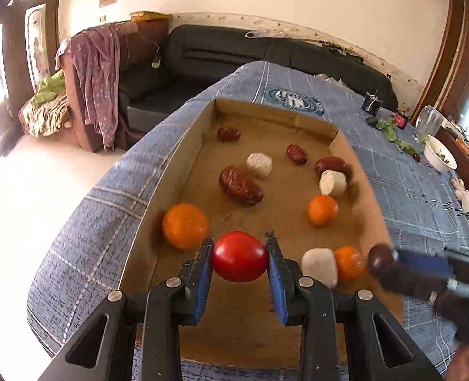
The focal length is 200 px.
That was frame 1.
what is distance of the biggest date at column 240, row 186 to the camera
About 0.18 m
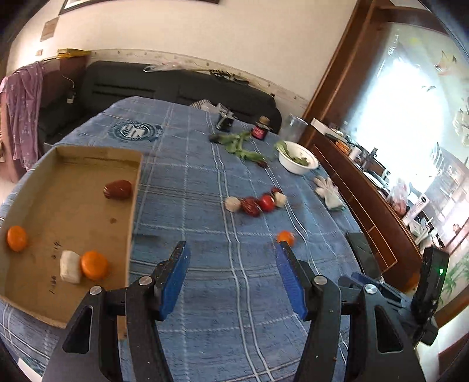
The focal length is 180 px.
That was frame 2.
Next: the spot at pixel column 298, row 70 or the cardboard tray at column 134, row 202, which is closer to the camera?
The cardboard tray at column 134, row 202
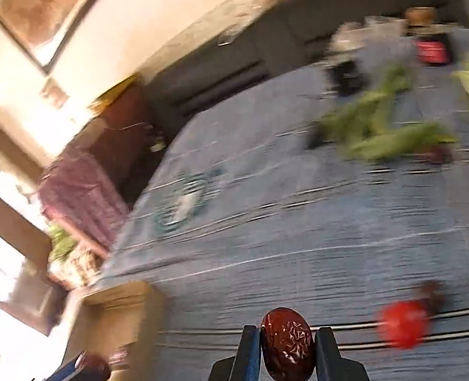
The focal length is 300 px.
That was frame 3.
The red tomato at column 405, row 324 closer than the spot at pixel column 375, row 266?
Yes
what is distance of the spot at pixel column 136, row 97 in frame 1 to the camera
About 1.04 m
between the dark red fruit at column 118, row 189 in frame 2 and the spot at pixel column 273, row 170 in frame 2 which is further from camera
The spot at pixel column 273, row 170 in frame 2
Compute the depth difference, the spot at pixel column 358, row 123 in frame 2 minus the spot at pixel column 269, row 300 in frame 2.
About 0.82 m
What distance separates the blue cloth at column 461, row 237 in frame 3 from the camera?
About 0.18 m
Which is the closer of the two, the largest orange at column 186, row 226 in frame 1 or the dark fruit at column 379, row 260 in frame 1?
The dark fruit
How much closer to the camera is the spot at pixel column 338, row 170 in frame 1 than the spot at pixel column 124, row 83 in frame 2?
0.80 m
